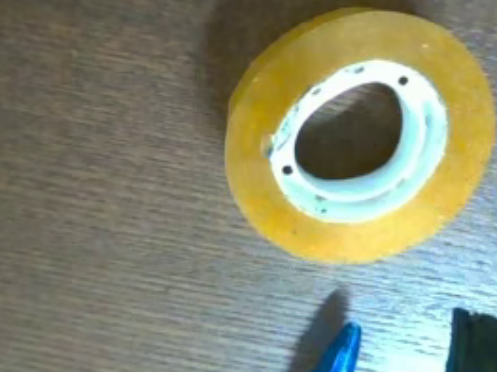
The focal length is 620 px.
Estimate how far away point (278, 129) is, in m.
0.131
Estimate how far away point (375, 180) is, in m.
0.137
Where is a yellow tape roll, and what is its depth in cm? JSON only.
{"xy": [337, 221], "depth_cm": 13.4}
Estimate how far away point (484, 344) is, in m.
0.085
